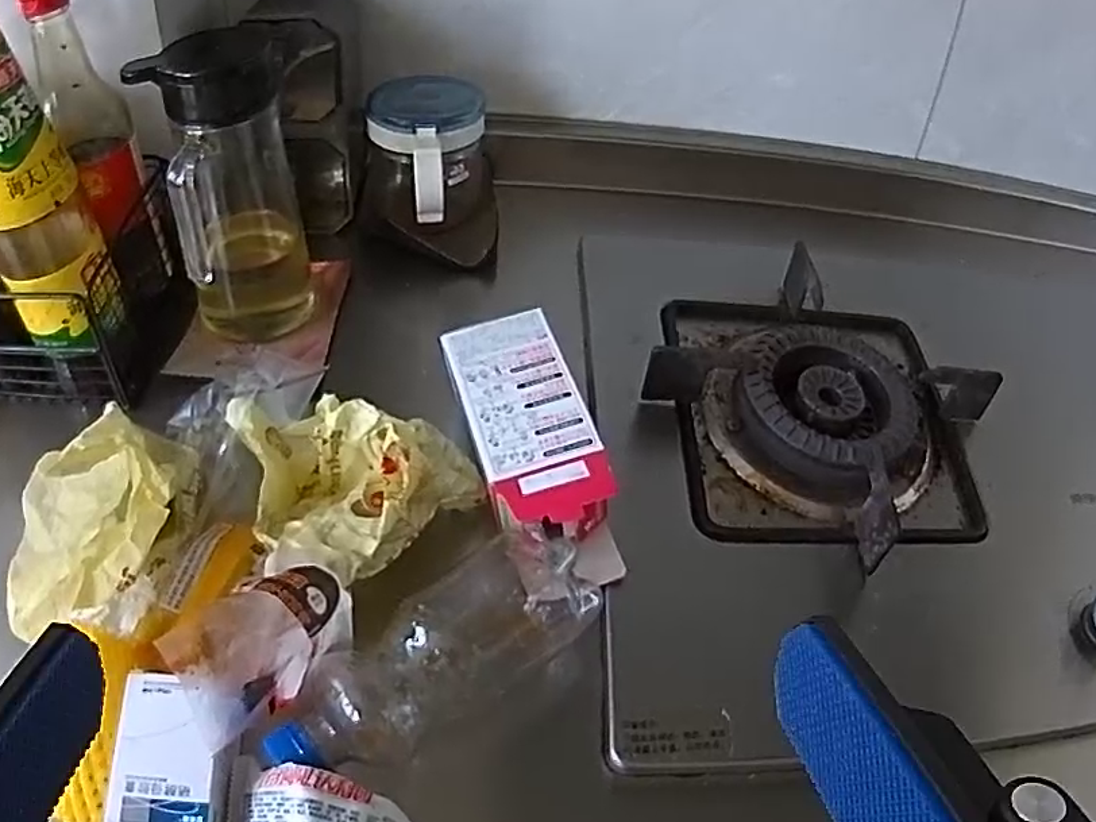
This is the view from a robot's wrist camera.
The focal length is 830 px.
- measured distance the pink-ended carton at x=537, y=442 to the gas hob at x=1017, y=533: 12.2 inches
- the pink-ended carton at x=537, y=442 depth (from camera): 15.6 inches
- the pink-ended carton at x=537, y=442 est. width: 2.3 inches
